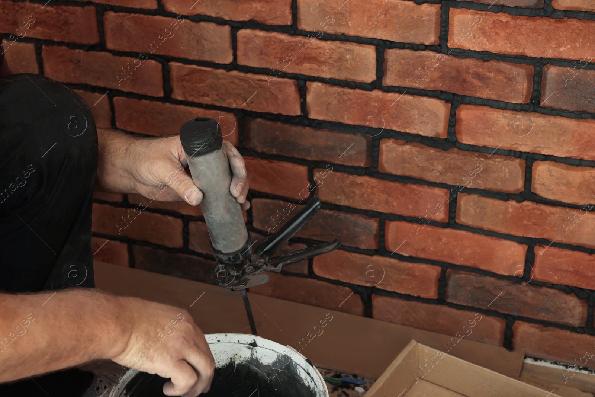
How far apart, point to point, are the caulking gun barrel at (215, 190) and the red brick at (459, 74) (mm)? Around 419 mm.
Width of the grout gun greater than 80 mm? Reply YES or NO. YES.
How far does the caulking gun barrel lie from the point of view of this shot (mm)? Around 1114 mm.
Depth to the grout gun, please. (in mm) Around 1139 mm.
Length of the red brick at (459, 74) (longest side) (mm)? Around 218 mm.
